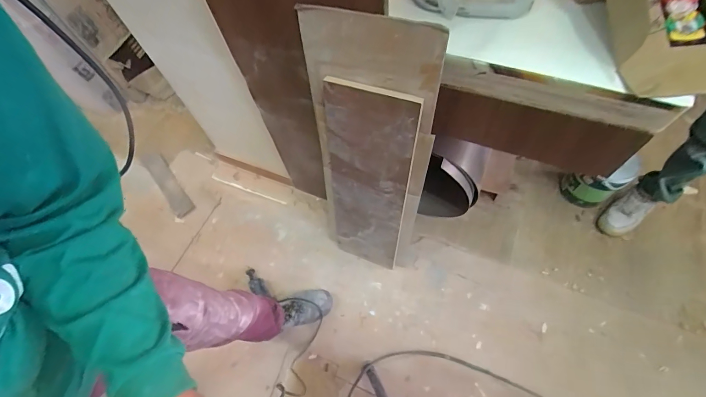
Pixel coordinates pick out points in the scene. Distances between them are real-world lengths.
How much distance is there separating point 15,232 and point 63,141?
8.9 cm

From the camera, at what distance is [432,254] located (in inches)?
50.53

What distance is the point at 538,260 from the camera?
1263 mm

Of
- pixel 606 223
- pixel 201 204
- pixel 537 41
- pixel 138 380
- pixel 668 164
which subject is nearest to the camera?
pixel 138 380

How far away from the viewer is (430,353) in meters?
1.11

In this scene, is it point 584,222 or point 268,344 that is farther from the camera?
point 584,222

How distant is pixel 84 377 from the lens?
378 mm

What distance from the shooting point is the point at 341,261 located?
1.30 metres

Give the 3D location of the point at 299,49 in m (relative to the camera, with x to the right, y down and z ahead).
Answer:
(-0.119, -0.329, 0.727)

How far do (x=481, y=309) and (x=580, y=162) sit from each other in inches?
26.03

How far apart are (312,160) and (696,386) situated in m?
1.41

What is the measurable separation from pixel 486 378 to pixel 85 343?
1.11m

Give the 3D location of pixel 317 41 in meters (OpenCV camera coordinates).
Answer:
(-0.075, -0.329, 0.688)

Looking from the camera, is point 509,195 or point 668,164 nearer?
point 668,164

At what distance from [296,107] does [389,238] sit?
0.51 m

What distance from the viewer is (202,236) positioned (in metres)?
1.41

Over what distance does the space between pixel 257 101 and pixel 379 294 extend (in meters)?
0.79

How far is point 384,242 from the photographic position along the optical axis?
113.5 centimetres

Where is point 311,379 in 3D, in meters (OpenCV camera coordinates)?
(-0.142, 0.622, 1.129)

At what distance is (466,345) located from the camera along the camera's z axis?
1109mm

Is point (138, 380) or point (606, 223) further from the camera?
point (606, 223)

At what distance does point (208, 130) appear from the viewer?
137.0cm

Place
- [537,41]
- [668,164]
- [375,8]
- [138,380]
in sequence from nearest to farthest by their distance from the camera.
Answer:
[138,380]
[375,8]
[537,41]
[668,164]
